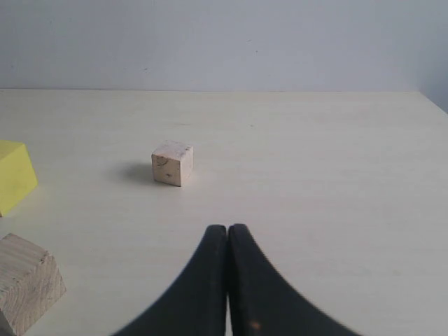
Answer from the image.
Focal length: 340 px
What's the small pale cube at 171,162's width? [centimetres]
I'd estimate 5.2 cm.
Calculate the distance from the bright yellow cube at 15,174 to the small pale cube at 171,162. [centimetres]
The distance is about 17.5 cm.
